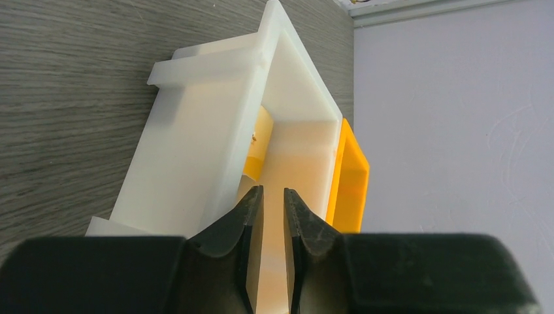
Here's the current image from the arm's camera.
Q1. depth of point (519, 197)
Use cm.
A1. 47.8

Q2. camera to point (62, 67) distance pls
Use cm.
A2. 12.4

Q3. What is the true 3D distance from point (468, 144) to point (453, 136) in cm?
A3. 2.8

Q4. Of point (242, 18) and point (453, 136), which one is farther from the camera?
A4. point (453, 136)

Q5. For point (485, 250) and point (468, 144), whose distance to the camera is larger?
A5. point (468, 144)

Q6. What's the distance to point (411, 255) from the camera position in cm?
A6. 3.3

Q7. Say how far point (411, 255) is from point (242, 18). Use cm.
A7. 24.4

Q8. So how far is point (485, 250) from point (519, 197) in cm?
A8. 59.5

